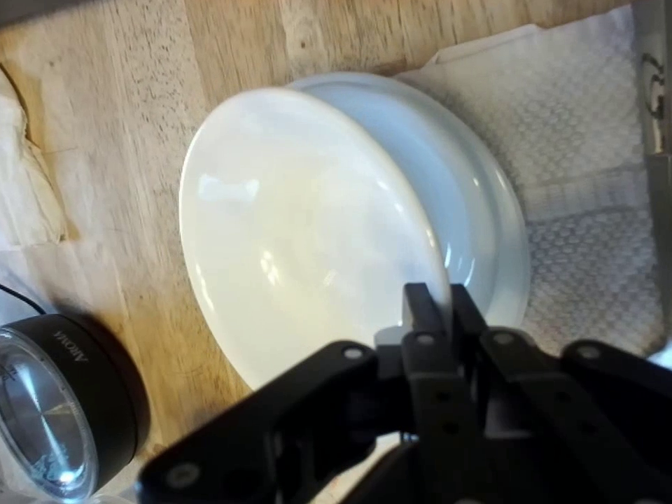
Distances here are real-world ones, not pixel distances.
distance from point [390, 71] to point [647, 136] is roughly 11.3 centimetres
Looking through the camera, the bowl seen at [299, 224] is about 21.5 centimetres away.
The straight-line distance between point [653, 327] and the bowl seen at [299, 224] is 15.0 centimetres.
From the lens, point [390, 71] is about 24.2 centimetres away.
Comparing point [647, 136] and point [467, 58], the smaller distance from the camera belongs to point [647, 136].
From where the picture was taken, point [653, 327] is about 20.5 centimetres away.
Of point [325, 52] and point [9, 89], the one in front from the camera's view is point [325, 52].
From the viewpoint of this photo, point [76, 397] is 37.5 centimetres away.
